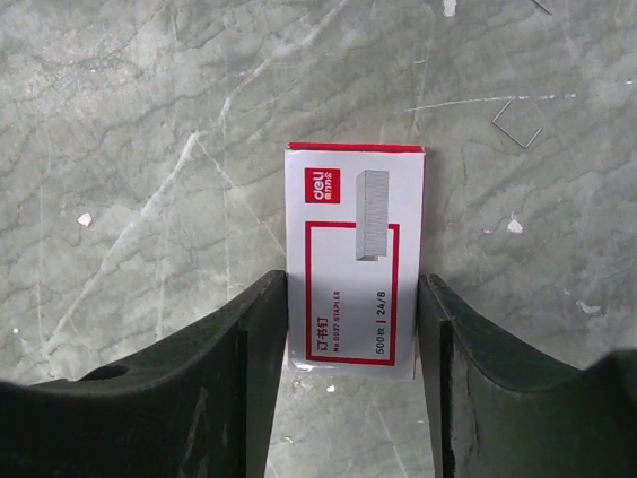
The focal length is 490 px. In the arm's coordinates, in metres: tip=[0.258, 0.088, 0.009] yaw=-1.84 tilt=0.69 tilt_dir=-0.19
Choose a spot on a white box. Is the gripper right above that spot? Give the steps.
White box: at (351, 182)
Where the gripper would land: (353, 286)
Error right in the image: about 0.000 m
Error up in the image: about 0.032 m
Image right, in the arm's axes = (cos(yaw), sin(yaw)) = (cos(-1.84), sin(-1.84)) = (-0.266, -0.964)
Image up, in the arm's axes = (-sin(yaw), cos(yaw)) = (0.964, -0.266)
Move = error right * image right + error up * image up = 0.000 * (-0.266, -0.964) + 0.032 * (0.964, -0.266) = (0.031, -0.009) m
New position = tip + move = (0.258, 0.088) + (0.031, -0.009) = (0.289, 0.079) m
Distance to move = sqrt(0.031^2 + (-0.009)^2) = 0.032 m
Lined up (within 0.02 m)? 0.032 >= 0.02, so no
